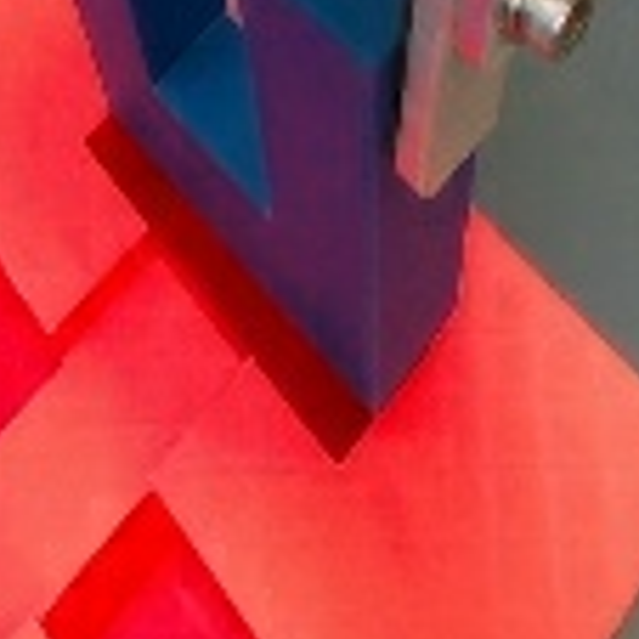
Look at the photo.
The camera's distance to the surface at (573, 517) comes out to 20.6 cm.
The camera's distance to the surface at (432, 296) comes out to 19.6 cm.
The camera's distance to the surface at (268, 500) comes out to 21.1 cm.
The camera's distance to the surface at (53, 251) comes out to 23.7 cm.
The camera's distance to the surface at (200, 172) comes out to 21.6 cm.
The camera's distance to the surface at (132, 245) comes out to 23.8 cm.
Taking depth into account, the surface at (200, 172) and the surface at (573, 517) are 10.7 cm apart.
